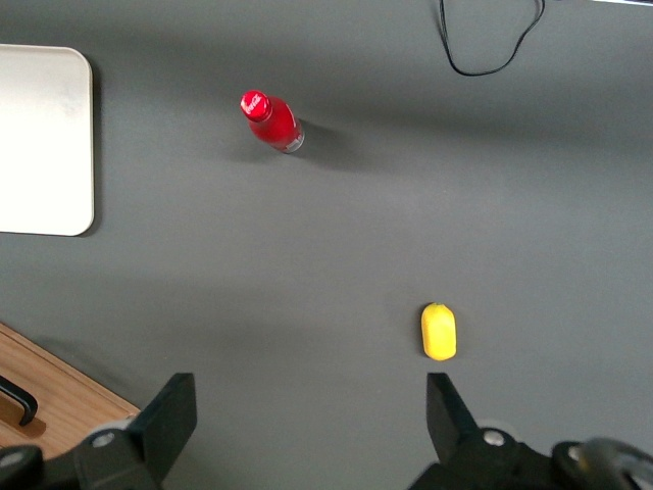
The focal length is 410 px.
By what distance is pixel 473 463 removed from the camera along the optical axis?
9.4 centimetres

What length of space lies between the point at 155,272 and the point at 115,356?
148 mm

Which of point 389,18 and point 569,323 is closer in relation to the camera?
point 389,18

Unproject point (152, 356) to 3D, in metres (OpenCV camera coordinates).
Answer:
(-0.274, 0.175, 0.619)

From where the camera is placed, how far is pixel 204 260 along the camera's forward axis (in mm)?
596

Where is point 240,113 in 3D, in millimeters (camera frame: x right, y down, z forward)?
(-129, -179, 567)

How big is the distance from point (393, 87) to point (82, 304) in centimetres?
55.4

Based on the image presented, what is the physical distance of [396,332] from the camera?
603mm

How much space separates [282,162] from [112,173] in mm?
244

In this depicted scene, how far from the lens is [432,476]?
0.090 meters

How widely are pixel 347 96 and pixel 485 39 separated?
19.7cm

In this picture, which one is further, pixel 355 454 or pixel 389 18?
pixel 355 454

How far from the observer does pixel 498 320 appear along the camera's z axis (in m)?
0.599

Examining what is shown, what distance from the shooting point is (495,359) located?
1.991ft

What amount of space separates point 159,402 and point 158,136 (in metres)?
0.533

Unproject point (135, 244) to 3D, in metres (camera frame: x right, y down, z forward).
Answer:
(-0.289, 0.004, 0.595)

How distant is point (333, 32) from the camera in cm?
54.8

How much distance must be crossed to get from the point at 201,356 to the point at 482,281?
43.4cm

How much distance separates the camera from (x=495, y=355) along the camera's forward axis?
60.6 cm

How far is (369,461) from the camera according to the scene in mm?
635

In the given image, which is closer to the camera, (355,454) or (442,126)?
(442,126)
